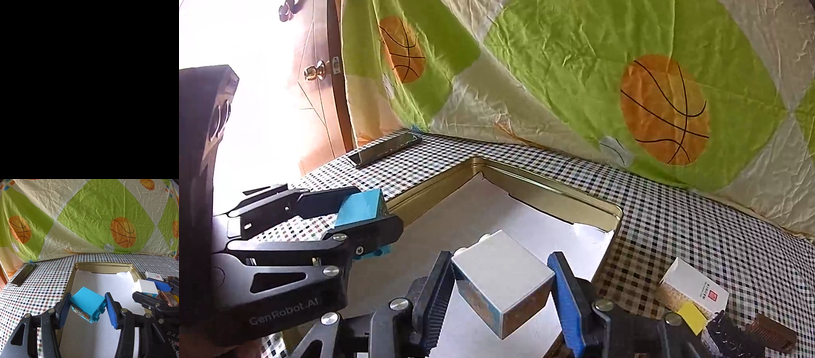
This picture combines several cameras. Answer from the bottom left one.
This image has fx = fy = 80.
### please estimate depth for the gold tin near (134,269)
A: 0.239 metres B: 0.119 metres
A: 0.239 metres

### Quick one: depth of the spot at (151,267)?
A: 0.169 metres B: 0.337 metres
B: 0.337 metres

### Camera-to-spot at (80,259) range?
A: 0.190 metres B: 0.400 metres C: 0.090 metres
B: 0.400 metres

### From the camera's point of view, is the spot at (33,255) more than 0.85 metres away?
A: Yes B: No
B: No

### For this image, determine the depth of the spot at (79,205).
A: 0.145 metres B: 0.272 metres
B: 0.272 metres

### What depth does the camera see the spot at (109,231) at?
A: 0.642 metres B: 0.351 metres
B: 0.351 metres

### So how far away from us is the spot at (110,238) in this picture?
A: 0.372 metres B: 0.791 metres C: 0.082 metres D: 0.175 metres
A: 0.372 metres

